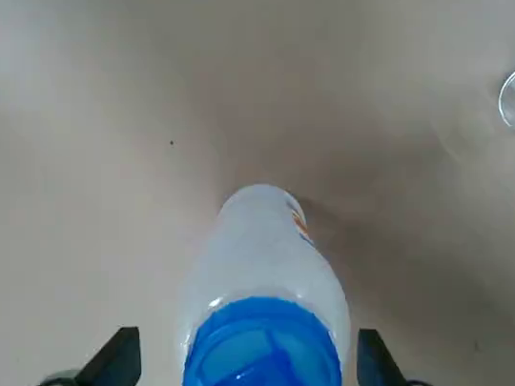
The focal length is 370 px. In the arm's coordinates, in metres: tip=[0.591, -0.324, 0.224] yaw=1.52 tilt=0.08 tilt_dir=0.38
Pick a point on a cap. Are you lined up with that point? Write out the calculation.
Cap: at (262, 372)
Where the gripper would land: (251, 334)
Gap right in the picture ≈ 0.005 m
Gap up in the picture ≈ 0.010 m, ignoring height (the point only appears below the landing spot because of the viewpoint)
Picture right, in the arm's axes = (cos(yaw), sin(yaw)) = (cos(1.52), sin(1.52)) = (0.051, 0.999)
Picture up, in the arm's axes = (-sin(yaw), cos(yaw)) = (-0.999, 0.051)
Move = gap right × picture right + gap up × picture up = 0.005 × (0.051, 0.999) + 0.010 × (-0.999, 0.051) = (-0.010, 0.006) m
New position = tip + move = (0.591, -0.324) + (-0.010, 0.006) = (0.581, -0.318) m
Length of the move = √((-0.010)² + 0.006²) = 0.012 m
Lined up (within 0.02 m)? 0.012 < 0.02, so yes
